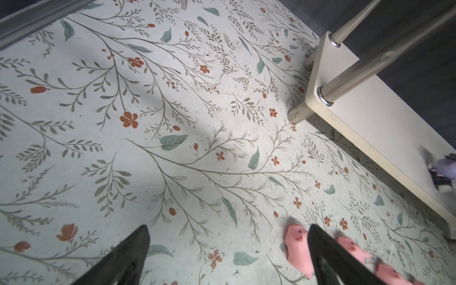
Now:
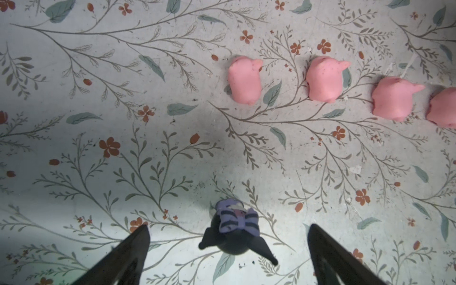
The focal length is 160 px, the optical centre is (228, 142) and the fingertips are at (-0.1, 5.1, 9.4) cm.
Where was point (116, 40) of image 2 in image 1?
[208, 179]
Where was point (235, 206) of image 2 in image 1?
out of view
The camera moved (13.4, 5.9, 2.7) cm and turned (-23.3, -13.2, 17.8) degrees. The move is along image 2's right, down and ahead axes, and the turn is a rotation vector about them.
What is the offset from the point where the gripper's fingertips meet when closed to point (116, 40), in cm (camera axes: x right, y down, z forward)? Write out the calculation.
Same point in image 1: (208, 179)
Lens distortion: small
Without the rotation = (208, 179) rotated by (23.3, 13.2, -17.8) degrees = (247, 112)
Disparity in x = 247 − 116 = 131 px
Pixels from centre = 247 − 228 = 19 px
Depth = (focal length × move right − pixels from centre × move ahead) ÷ disparity = (160 × 13.4 − 19 × 2.7) ÷ 131 = (2144 − 51.3) ÷ 131 = 2092.7 ÷ 131 = 16.0 cm
Right of the camera ≈ -11.1 cm
Down from the camera ≈ -9.5 cm
Offset = (right, down, depth) − fingertips = (-11.1, -9.5, 16.0) − (-0.1, 5.1, 9.4) = (-11.0, -14.6, 6.6) cm
Would closing now pinch that exact spot? no
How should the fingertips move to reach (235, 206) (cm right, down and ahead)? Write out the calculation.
Same point in image 1: out of view, so can't triangulate
Depth by eye ≈ 15.1 cm
Right of the camera ≈ 0.7 cm
Down from the camera ≈ 5.7 cm
Offset = (right, down, depth) − fingertips = (0.7, 5.7, 15.1) − (-0.1, 5.1, 9.4) = (0.8, 0.6, 5.7) cm
Would closing now pinch that exact spot? no
